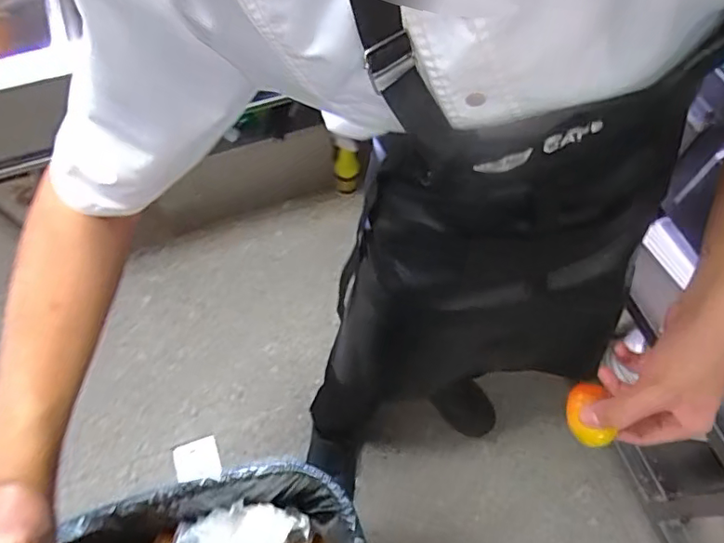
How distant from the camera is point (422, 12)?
10.84 inches

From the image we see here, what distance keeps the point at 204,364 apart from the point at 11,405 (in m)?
1.021

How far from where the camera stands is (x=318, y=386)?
1.404 metres

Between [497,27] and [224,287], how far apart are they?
133.3 cm

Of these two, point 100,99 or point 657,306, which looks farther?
point 657,306

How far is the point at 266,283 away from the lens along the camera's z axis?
5.022ft

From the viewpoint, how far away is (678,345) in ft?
1.303

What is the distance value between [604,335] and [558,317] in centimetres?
7.0

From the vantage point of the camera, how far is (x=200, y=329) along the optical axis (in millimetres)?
1467

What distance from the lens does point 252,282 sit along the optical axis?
1.525 metres

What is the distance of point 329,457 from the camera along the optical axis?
4.239 feet

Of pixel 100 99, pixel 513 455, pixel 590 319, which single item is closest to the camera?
pixel 100 99

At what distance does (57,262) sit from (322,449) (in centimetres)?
97.2

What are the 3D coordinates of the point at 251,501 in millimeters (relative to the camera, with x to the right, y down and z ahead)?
(-150, 313, 733)

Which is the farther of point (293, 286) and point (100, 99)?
point (293, 286)

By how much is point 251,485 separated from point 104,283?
0.336 meters

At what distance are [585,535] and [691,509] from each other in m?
0.328

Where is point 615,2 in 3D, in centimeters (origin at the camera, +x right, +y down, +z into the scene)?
(12.6, -13.4, 26.8)

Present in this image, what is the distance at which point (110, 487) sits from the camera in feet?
4.199

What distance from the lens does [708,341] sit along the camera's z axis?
38.6 cm

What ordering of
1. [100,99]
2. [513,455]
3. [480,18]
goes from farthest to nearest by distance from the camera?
[513,455] → [100,99] → [480,18]

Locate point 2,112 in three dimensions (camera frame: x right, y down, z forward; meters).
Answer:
(-0.692, -0.306, 1.036)

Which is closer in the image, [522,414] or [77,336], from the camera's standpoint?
[77,336]
